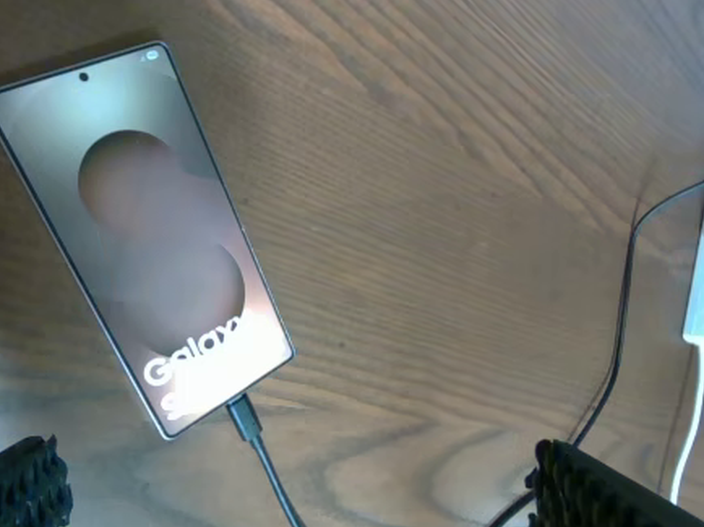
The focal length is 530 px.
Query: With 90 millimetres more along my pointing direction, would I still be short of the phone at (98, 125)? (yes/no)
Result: Yes.
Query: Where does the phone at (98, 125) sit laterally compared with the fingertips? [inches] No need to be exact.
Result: Left: 3 inches.
